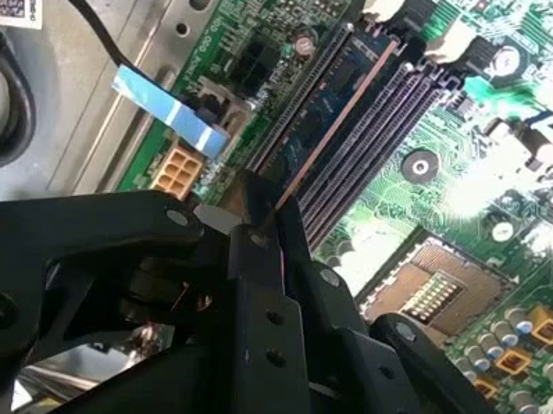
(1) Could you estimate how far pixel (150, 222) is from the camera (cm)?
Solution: 10.5
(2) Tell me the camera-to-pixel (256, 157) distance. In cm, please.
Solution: 17.1
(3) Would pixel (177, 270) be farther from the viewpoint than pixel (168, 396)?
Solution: Yes.
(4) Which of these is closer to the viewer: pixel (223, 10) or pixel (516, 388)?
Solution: pixel (223, 10)
